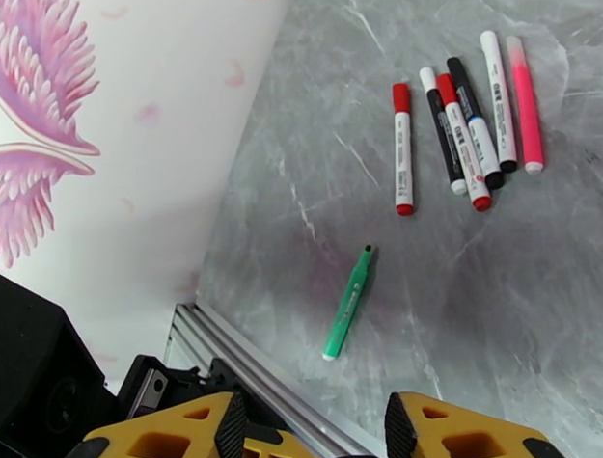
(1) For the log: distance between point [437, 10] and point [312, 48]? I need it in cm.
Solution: The distance is about 24.6 cm.
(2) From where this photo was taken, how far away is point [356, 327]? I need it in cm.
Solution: It's about 39.5 cm away.
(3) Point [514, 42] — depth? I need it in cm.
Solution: The camera is 29.8 cm from point [514, 42].
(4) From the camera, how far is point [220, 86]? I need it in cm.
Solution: It's roughly 73.4 cm from the lens.
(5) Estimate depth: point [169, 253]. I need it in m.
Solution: Approximately 0.738 m.
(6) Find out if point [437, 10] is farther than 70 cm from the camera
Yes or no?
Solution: no
